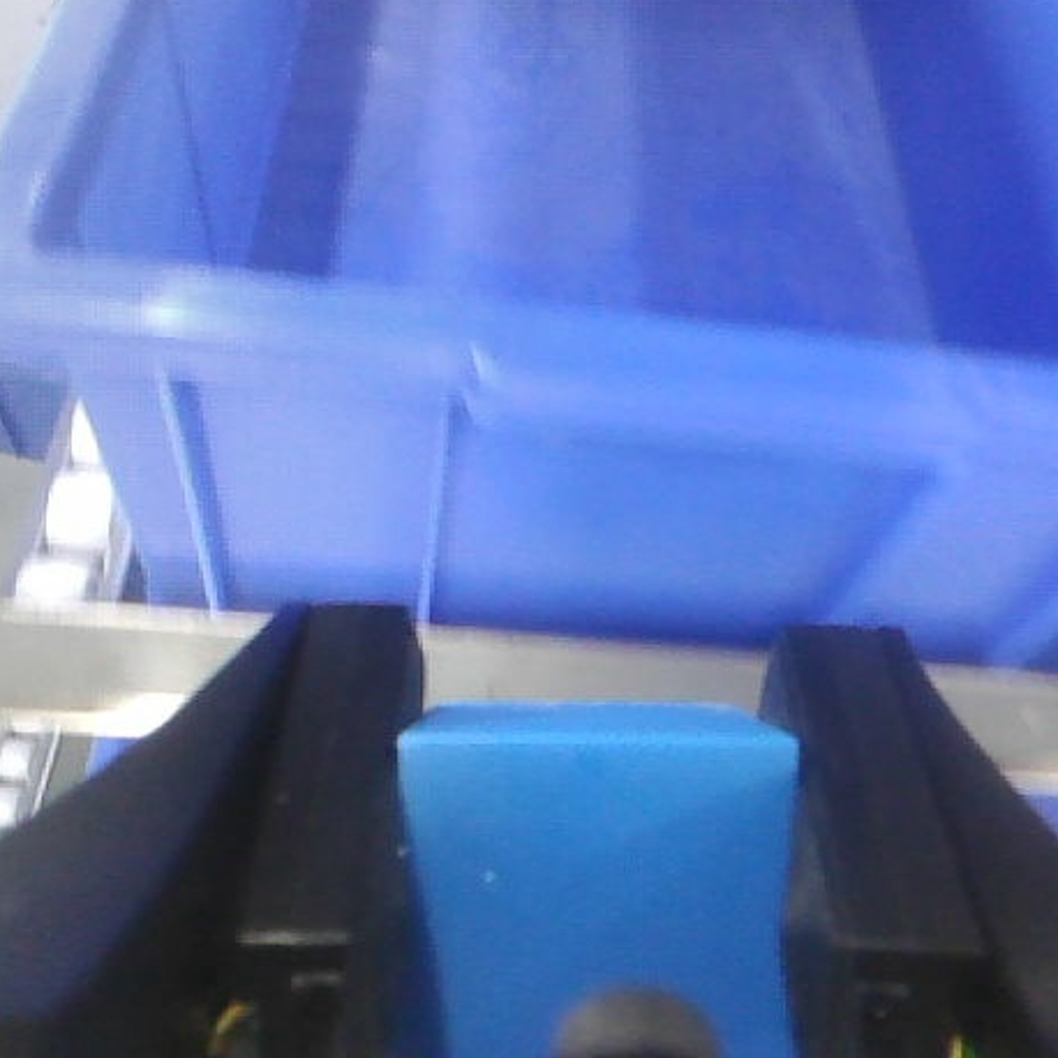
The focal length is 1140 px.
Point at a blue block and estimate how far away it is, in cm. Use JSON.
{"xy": [604, 844], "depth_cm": 9.8}
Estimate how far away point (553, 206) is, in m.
0.541
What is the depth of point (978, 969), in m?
0.075
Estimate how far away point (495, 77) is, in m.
0.585
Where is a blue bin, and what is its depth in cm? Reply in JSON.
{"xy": [666, 294], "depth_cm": 52.1}
